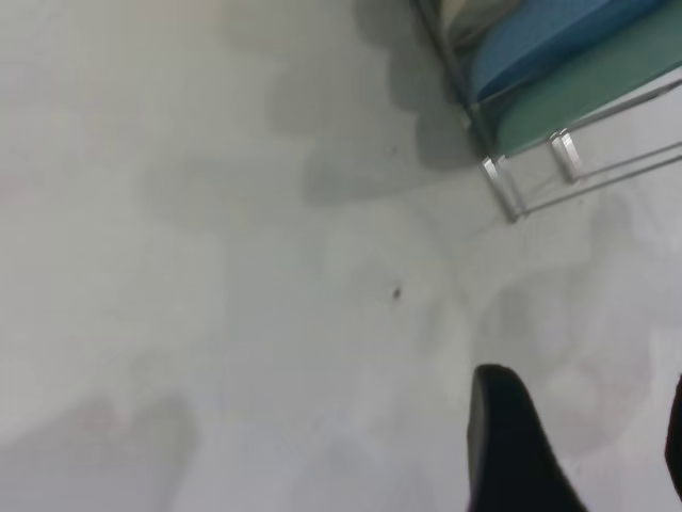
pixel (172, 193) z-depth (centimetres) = 25.9
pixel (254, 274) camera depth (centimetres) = 27.5
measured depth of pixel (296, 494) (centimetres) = 26.6
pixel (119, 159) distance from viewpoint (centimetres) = 24.8
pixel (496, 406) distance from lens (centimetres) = 11.0
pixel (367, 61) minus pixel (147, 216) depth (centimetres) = 10.1
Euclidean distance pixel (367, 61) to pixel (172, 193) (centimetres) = 14.6
